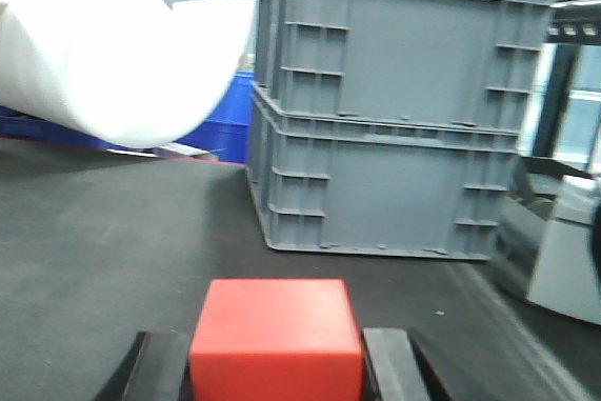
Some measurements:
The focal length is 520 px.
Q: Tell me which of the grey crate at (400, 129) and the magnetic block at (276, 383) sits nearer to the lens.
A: the magnetic block
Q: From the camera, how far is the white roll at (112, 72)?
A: roughly 118.0 cm
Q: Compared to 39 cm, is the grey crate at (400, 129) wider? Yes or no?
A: no
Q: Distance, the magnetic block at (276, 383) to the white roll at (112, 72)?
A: roughly 119.7 cm
